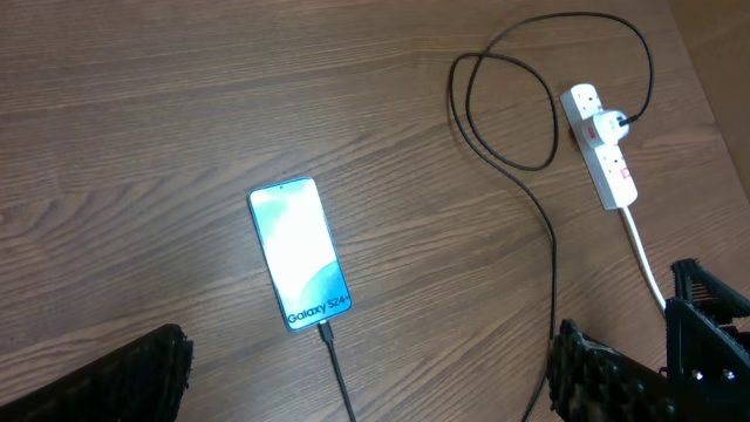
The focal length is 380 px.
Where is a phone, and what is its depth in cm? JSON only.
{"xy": [313, 297], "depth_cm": 41.4}
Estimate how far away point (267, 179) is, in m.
0.428
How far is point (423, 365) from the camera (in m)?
0.455
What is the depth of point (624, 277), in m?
0.603
